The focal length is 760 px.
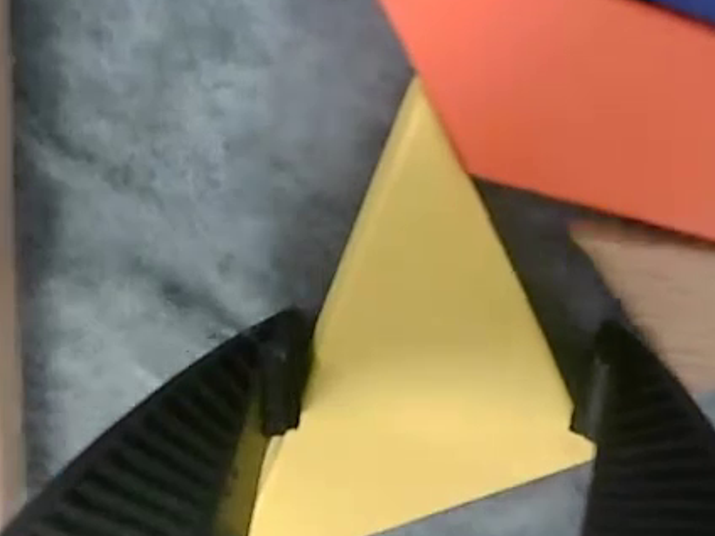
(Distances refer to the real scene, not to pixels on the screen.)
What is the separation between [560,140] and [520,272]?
0.025m

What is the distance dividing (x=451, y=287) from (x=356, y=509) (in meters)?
0.051

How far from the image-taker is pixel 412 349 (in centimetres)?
11.2

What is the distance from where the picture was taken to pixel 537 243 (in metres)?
0.106

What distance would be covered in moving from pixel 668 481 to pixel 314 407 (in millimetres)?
52

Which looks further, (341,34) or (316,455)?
(316,455)

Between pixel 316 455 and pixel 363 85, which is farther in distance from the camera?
pixel 316 455

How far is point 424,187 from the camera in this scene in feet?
0.313

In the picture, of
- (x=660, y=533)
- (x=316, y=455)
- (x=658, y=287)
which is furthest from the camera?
(x=316, y=455)

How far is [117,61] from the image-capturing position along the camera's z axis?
9.3cm

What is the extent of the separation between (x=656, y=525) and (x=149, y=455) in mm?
58

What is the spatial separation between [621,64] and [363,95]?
0.031 m

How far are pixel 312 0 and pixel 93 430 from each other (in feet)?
0.267

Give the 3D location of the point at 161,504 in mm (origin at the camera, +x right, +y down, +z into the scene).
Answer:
(-22, 26, 87)

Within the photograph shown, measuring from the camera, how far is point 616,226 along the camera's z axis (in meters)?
0.102

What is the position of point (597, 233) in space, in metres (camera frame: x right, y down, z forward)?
(0.032, -0.005, 0.102)

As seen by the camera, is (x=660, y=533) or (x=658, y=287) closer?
(x=660, y=533)

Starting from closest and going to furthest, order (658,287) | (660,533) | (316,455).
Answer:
1. (660,533)
2. (658,287)
3. (316,455)

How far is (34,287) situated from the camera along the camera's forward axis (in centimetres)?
11.3

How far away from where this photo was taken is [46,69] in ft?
0.308

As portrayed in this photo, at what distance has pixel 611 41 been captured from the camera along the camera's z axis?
81 millimetres

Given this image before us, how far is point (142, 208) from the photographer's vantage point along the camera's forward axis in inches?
4.13

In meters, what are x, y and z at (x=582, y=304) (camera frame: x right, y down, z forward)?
(0.033, 0.005, 0.111)
